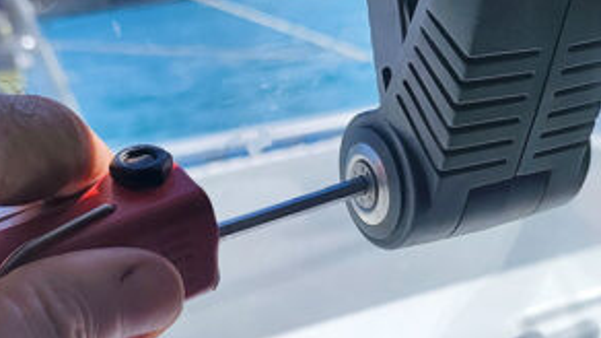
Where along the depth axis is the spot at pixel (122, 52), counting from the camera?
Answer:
It's 33.4 centimeters away.
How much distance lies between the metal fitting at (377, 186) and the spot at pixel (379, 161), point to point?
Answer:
Roughly 0.7 centimeters.
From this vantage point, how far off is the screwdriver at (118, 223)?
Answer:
Approximately 22.3 centimeters.
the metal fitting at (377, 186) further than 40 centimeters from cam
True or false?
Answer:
false
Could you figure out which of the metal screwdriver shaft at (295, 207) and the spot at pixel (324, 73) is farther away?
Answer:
The spot at pixel (324, 73) is more distant.
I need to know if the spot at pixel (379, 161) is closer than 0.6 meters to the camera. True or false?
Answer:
true
